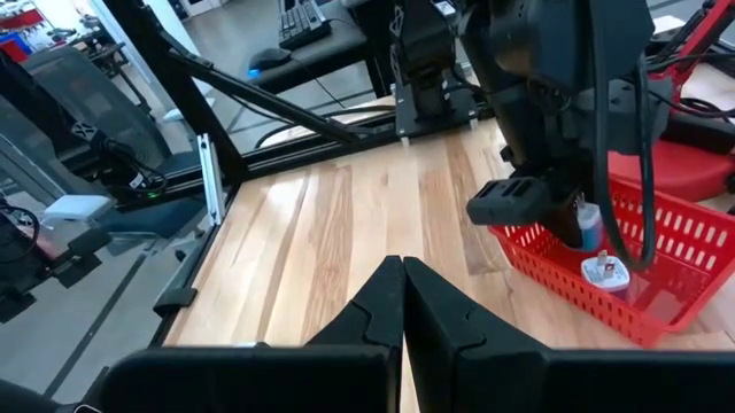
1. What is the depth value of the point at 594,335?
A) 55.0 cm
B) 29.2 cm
B
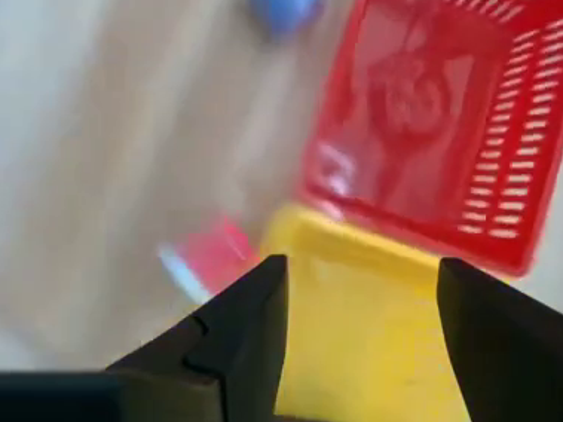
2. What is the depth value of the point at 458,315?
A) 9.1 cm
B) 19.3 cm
A
